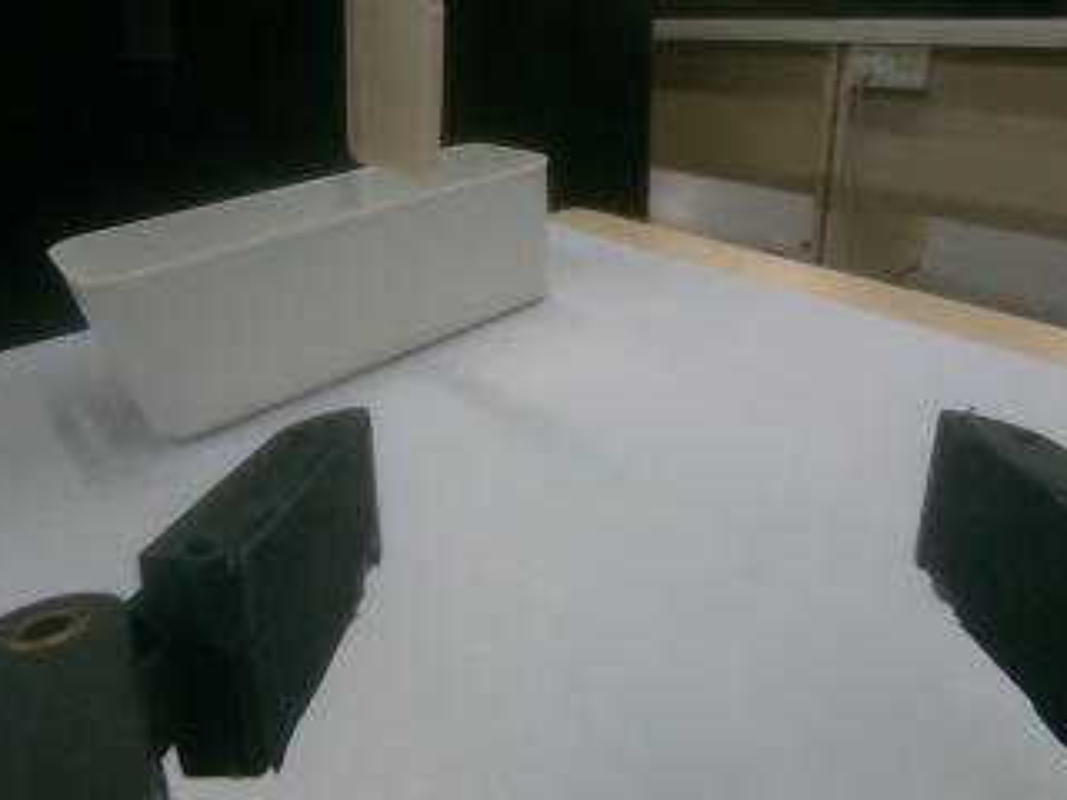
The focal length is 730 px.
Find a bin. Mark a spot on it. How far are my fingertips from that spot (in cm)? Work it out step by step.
Where the fingertips would meet: at (639, 442), depth: about 11.2 cm
Bin: at (308, 278), depth: about 38.3 cm
Ahead = object depth - fingertip depth = 38.3 - 11.2 = 27.1 cm
Right of the fingertips: about -15.4 cm
Down from the fingertips: about -7.1 cm
Distance = sqrt(ahead^2 + right^2 + down^2) = sqrt(27.1^2 + (-15.4)^2 + (-7.1)^2) = 32.0 cm
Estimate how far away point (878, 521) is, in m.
0.293
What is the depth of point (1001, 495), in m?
0.085
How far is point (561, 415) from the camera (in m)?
0.379
